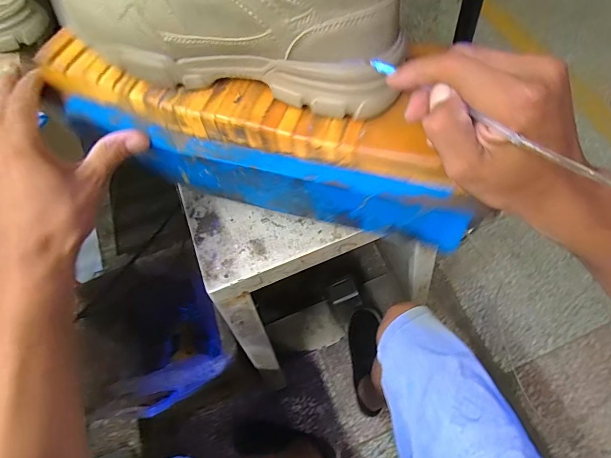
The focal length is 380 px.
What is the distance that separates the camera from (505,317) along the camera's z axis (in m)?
0.991

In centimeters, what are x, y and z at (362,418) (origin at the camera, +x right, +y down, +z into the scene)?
(14.4, 47.2, 92.9)

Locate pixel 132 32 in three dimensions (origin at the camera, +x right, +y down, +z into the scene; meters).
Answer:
(-0.126, -0.146, 0.295)

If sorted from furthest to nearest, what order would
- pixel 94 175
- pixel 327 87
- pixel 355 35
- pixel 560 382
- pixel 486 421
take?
pixel 560 382
pixel 486 421
pixel 94 175
pixel 327 87
pixel 355 35

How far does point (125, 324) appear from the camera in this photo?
88.9cm

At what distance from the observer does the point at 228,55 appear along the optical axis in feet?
0.970

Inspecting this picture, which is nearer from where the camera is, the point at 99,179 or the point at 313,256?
the point at 99,179

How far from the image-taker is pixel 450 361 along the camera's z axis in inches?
18.57

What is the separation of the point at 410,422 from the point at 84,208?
0.438m

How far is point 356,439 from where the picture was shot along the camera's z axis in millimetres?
911

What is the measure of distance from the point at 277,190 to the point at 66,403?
0.715 feet

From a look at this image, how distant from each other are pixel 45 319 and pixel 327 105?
0.799 ft

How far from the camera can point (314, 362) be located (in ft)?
3.316

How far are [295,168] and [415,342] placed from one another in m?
0.315

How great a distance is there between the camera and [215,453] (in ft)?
3.120

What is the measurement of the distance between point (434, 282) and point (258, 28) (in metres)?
0.965

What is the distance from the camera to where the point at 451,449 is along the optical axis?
422mm

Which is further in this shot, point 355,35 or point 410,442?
point 410,442

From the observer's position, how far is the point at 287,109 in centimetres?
31.2

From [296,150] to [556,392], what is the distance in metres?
0.975

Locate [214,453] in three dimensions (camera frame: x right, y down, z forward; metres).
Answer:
(-0.218, 0.548, 0.951)

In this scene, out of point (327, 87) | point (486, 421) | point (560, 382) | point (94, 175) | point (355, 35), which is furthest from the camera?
point (560, 382)

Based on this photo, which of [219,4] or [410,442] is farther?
[410,442]
